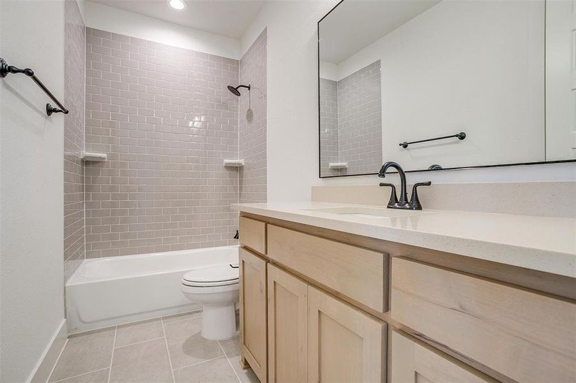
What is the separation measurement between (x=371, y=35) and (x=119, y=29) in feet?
8.22

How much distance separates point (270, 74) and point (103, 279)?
2.17 meters

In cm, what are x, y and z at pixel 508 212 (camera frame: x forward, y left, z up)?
(88, -72, -7)

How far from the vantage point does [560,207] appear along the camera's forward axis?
779 mm

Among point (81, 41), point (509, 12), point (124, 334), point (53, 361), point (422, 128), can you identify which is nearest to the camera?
point (509, 12)

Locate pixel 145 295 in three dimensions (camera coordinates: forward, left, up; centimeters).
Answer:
(222, 117, -85)

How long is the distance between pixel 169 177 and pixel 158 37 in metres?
1.44

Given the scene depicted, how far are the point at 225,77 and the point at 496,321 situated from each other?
3261 mm

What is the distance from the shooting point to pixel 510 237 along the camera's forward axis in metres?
0.50

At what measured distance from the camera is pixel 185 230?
294cm

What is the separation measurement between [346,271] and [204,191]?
99.3 inches

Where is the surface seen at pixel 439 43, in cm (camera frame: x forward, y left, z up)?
(114, -64, 63)

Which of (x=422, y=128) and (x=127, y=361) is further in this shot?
(x=127, y=361)

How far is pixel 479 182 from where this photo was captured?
0.98 metres

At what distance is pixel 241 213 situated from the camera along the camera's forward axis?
163 centimetres

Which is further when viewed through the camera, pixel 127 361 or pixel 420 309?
pixel 127 361

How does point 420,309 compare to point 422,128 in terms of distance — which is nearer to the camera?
point 420,309

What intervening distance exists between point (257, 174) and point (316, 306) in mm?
1952

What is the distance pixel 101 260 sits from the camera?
98.7 inches

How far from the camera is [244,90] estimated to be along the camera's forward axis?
9.96 feet

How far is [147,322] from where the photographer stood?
7.17 ft

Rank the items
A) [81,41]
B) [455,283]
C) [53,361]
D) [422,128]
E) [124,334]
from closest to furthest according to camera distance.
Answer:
1. [455,283]
2. [422,128]
3. [53,361]
4. [124,334]
5. [81,41]

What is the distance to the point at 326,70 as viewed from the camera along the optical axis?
1.76m
